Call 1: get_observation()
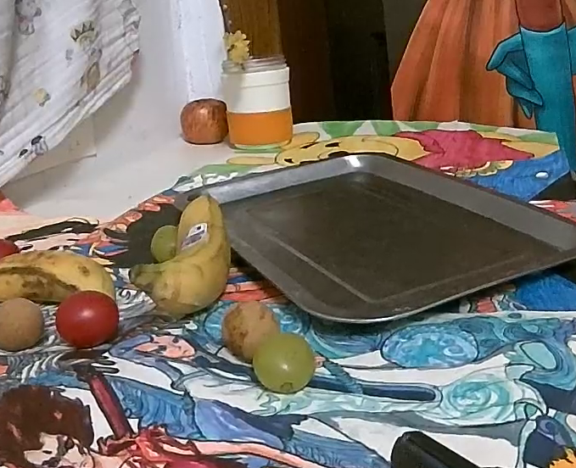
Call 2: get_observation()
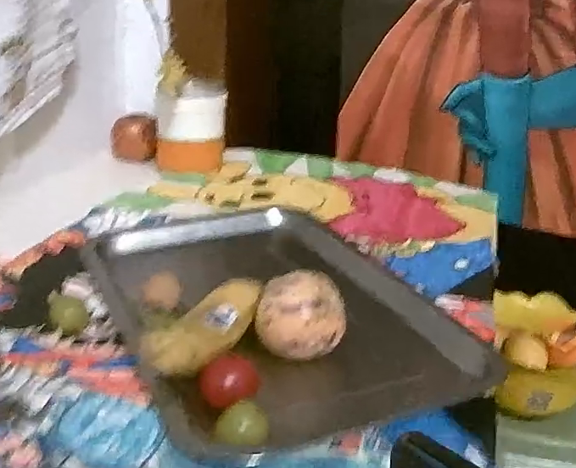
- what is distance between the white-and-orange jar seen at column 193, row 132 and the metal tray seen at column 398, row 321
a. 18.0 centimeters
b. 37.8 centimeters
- b
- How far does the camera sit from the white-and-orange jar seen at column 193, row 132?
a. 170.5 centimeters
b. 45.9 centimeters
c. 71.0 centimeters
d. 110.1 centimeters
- c
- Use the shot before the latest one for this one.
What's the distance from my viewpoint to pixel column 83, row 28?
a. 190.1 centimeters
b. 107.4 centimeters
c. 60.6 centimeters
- c
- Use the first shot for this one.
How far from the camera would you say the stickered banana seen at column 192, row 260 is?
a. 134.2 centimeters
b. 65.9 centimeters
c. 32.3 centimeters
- c
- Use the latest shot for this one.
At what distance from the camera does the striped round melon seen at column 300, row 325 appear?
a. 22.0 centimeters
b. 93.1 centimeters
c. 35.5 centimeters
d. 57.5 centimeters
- c
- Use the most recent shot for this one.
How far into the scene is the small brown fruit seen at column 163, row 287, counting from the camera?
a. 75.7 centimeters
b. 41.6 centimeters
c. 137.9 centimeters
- b
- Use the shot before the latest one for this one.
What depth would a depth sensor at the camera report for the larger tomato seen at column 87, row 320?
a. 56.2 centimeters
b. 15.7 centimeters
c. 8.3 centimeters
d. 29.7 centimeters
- d
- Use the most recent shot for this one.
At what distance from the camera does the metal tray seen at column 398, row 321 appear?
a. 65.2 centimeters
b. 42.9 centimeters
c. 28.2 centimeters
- b
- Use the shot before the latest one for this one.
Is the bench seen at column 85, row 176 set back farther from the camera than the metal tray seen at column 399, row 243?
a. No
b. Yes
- b
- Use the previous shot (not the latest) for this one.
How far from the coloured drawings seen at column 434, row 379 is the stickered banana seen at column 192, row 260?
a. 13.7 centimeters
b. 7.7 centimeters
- a
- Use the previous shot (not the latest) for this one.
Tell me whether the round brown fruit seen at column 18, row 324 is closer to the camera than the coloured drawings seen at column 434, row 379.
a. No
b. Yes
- a
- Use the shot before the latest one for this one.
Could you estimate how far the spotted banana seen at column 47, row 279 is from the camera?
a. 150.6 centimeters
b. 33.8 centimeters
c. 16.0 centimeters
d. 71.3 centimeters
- b
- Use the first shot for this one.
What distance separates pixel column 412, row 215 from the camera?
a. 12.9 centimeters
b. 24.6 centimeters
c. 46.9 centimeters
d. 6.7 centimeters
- c
